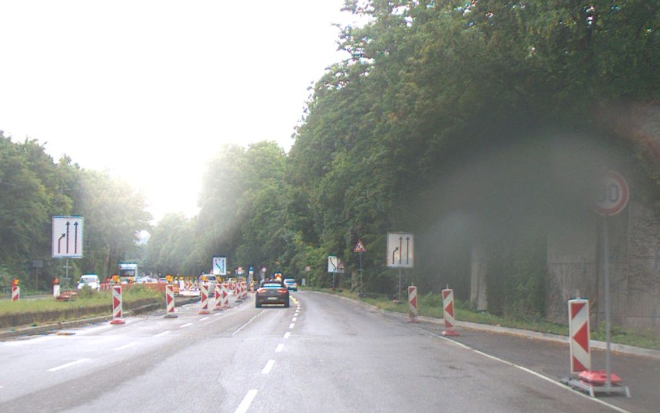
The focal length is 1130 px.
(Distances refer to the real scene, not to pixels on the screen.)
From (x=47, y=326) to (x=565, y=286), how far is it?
16.3 metres

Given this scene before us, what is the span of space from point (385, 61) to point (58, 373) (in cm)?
4433

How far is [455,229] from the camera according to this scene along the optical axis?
7012 cm

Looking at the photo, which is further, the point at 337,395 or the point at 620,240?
the point at 620,240

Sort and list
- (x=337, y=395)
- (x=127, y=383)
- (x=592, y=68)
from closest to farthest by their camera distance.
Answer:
(x=337, y=395), (x=127, y=383), (x=592, y=68)

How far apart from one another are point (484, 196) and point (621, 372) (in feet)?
147

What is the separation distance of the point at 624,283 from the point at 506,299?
15.8 meters

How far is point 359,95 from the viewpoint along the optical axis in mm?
69312

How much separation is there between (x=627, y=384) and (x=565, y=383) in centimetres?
94

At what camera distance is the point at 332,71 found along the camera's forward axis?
80.5 meters

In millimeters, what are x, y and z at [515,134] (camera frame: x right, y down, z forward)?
(5946, -2202, 36111)

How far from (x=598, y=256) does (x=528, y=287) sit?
36.1ft

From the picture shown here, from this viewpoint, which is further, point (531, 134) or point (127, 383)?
point (531, 134)

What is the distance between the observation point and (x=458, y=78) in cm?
3575

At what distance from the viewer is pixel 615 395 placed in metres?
15.9

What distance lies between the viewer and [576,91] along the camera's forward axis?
112 feet

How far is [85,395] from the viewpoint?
1501 cm

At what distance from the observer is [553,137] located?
114 ft

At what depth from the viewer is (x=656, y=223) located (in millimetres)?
30310

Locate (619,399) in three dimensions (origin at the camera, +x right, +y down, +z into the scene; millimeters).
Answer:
(3908, 2474, 14936)

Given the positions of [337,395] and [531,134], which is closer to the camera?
[337,395]

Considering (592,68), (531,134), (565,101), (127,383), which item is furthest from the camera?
(565,101)

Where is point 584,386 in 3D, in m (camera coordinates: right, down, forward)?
(3.69, 2.49, 16.08)
